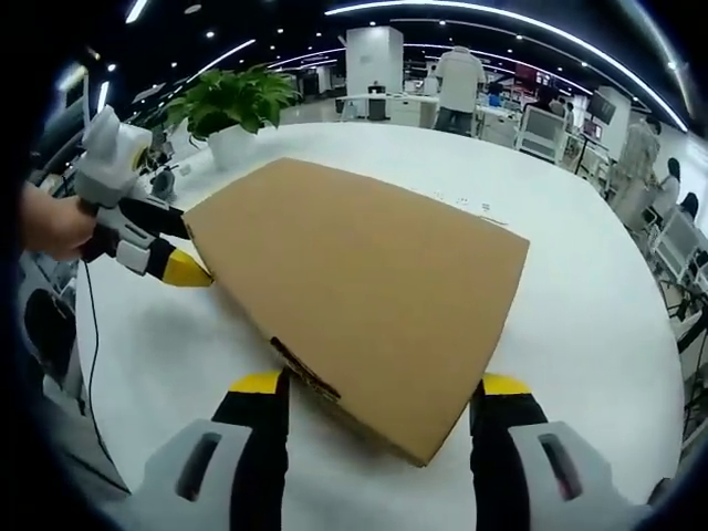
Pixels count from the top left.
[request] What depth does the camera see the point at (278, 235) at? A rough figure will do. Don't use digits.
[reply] six inches
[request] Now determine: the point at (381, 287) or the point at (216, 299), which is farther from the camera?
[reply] the point at (216, 299)
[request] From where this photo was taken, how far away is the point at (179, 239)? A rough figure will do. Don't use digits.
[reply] twelve inches
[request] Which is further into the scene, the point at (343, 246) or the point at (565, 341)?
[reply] the point at (565, 341)
